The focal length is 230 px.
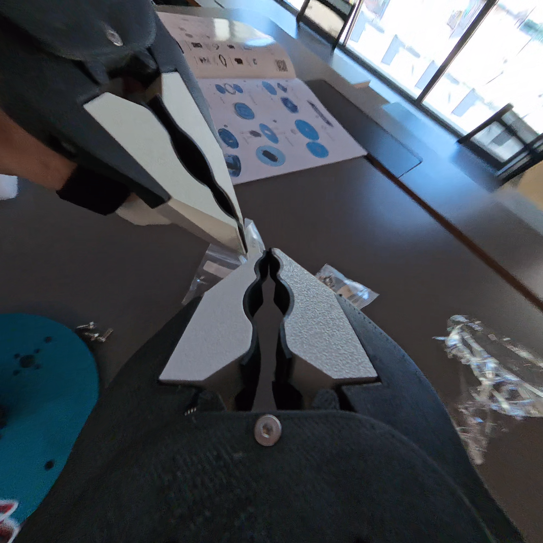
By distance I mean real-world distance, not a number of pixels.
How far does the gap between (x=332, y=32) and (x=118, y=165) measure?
2449 millimetres

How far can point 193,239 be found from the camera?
0.713 ft

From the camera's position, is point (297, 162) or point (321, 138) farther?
point (321, 138)

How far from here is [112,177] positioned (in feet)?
0.30

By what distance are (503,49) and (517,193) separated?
1840 millimetres

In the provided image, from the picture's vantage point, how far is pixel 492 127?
150.6 cm

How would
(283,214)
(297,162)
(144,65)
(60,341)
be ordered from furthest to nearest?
(297,162)
(283,214)
(60,341)
(144,65)

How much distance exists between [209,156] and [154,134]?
0.107 feet

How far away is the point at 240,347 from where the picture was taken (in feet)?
0.24

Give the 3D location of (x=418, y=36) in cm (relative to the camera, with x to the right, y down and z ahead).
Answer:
(157.1, -250.3, 243.1)

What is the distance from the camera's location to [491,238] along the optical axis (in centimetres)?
34.0

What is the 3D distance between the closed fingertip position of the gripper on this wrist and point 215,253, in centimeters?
8.1

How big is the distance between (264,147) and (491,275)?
1.135 ft

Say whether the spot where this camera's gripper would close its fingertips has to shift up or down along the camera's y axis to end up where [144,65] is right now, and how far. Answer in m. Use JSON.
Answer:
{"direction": "up", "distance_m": 0.080}

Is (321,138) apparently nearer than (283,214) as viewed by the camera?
No

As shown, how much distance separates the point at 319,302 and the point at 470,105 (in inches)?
142.27

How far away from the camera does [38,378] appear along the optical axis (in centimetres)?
14.0

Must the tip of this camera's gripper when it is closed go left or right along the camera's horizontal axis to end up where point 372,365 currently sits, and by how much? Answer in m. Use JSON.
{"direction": "right", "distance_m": 0.032}

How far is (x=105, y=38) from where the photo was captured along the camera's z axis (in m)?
0.09

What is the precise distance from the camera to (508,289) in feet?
0.97

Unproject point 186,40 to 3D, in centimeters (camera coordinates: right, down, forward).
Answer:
(-13.1, -35.5, 35.0)

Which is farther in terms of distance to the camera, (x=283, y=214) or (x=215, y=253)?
(x=283, y=214)

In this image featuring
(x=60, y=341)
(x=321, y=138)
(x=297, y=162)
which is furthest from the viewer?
(x=321, y=138)

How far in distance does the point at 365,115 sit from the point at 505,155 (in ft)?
5.78

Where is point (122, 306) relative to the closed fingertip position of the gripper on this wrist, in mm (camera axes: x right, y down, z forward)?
(-114, 40, 23)

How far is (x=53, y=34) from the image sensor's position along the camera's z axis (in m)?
0.07

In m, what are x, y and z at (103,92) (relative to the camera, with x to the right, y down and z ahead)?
(-0.065, -0.069, 0.088)
